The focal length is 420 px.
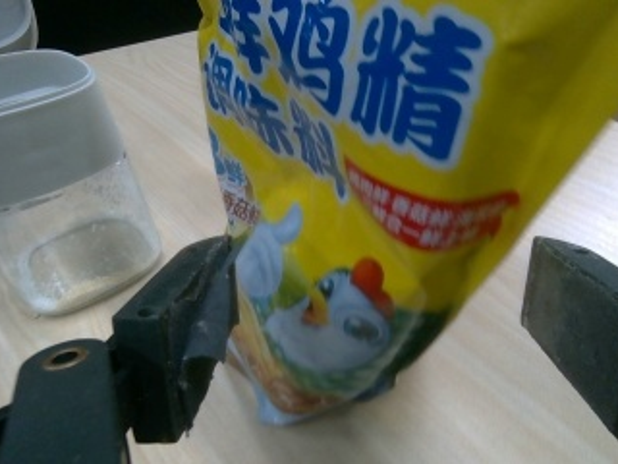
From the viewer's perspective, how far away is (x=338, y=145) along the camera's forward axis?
0.088 metres

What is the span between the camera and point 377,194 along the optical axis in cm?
8.4

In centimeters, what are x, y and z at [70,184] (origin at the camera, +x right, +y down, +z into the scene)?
(-9.9, -2.0, 18.2)

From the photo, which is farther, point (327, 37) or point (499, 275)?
point (499, 275)

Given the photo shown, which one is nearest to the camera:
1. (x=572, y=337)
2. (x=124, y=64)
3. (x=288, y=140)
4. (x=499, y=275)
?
(x=572, y=337)

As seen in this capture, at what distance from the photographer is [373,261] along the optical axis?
0.306 ft

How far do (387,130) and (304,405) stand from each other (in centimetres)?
10.5

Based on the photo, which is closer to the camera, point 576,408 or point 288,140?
point 288,140

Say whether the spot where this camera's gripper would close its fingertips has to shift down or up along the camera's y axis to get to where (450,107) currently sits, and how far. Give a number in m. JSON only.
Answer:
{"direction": "up", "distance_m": 0.027}

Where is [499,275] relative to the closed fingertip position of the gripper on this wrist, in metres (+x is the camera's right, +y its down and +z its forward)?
(0.087, 0.017, 0.112)

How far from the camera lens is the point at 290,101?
9.9 cm

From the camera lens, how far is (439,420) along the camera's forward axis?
0.165m

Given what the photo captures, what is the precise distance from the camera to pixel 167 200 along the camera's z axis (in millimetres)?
299

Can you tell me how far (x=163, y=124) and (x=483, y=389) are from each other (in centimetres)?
34.7

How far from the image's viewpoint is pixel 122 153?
0.204 meters

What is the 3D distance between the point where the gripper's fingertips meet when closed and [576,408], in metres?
0.125

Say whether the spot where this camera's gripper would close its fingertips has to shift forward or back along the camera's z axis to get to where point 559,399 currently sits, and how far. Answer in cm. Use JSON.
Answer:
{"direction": "forward", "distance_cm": 5.6}

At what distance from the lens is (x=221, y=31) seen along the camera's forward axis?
112mm

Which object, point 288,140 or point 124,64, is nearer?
point 288,140

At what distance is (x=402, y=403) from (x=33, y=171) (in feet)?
0.570

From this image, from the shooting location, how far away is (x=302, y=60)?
87 millimetres

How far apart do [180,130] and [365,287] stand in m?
0.332

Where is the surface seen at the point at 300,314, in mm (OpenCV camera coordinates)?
(-2, 23, 117)

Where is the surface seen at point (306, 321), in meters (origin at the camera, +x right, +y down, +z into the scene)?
(-0.001, 0.025, 0.116)

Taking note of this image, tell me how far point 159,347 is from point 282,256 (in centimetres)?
5.4

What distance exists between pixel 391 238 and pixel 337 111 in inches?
1.11

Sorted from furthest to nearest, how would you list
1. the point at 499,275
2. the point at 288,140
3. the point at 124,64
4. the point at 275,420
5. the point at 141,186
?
the point at 124,64, the point at 141,186, the point at 499,275, the point at 275,420, the point at 288,140
